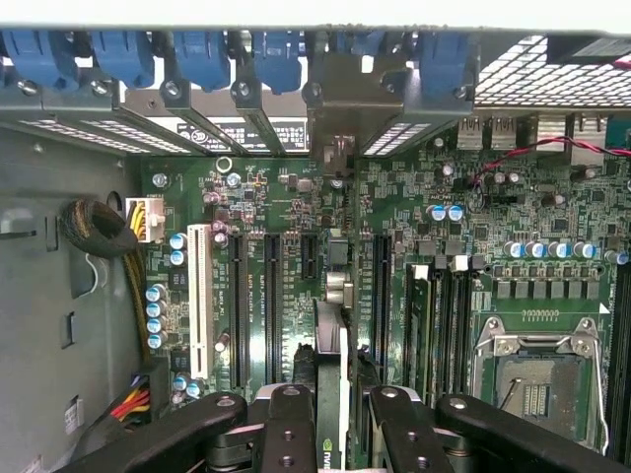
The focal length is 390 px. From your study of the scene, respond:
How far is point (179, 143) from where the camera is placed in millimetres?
178

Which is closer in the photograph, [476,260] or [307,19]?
[307,19]

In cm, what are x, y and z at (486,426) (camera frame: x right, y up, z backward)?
(4.0, -4.3, -8.9)

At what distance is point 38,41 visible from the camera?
0.094m

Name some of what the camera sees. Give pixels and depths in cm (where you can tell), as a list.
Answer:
- motherboard (513, 197): 20.9 cm
- gpu (333, 394)

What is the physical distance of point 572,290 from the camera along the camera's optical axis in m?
0.218

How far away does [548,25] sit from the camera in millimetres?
68

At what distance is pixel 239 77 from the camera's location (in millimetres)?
106

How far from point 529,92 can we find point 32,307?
0.214 meters

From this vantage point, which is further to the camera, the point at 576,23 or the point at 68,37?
the point at 68,37

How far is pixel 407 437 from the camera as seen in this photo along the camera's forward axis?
0.083 meters

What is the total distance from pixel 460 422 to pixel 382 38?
3.84 inches

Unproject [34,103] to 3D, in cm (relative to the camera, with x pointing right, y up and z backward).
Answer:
(-8.0, 3.9, -10.9)

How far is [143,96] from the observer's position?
11.4 centimetres

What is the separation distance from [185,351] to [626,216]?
0.268m

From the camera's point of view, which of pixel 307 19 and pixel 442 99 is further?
pixel 442 99

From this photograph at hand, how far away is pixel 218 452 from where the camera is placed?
3.58 inches

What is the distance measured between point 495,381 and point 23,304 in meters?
0.239
